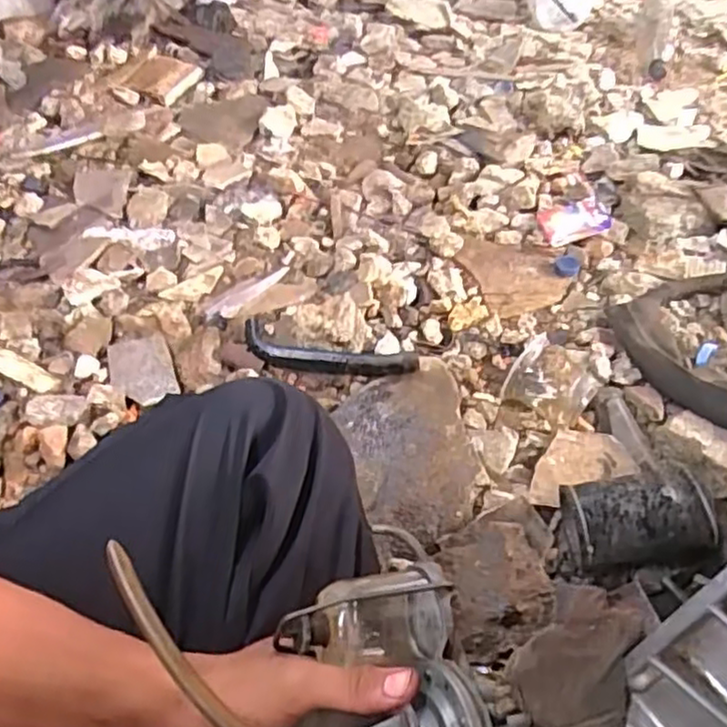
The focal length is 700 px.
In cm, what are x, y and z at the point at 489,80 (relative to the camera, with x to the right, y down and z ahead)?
(23.2, -50.9, 123.7)

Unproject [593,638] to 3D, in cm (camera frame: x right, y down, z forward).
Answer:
(10.1, 12.0, 29.8)

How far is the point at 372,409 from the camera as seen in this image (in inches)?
29.85

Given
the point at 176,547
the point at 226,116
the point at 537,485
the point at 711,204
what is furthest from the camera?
the point at 226,116

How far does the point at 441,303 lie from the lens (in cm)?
87.7

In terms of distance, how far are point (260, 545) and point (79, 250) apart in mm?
671

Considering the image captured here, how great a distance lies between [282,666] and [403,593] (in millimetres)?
71

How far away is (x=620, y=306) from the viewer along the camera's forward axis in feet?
2.755

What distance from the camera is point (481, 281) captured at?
0.915 metres

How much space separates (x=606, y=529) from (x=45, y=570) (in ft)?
1.424

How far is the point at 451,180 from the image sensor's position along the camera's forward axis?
1.036 m

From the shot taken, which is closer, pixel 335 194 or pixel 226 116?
pixel 335 194

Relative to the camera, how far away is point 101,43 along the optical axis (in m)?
1.250

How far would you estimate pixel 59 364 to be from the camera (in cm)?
81.9

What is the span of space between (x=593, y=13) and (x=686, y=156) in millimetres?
579

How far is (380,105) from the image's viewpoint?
117.5 centimetres

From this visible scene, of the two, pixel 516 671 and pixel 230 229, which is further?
pixel 230 229

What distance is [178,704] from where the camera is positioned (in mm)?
357

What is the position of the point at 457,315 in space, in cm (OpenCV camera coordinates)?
(12.1, -6.1, 86.7)

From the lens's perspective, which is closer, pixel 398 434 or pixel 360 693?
pixel 360 693

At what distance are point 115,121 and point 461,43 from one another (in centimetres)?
67.1

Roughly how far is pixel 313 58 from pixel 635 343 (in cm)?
82.1

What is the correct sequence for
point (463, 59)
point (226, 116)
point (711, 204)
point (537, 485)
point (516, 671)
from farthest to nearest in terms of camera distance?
point (463, 59), point (226, 116), point (711, 204), point (537, 485), point (516, 671)
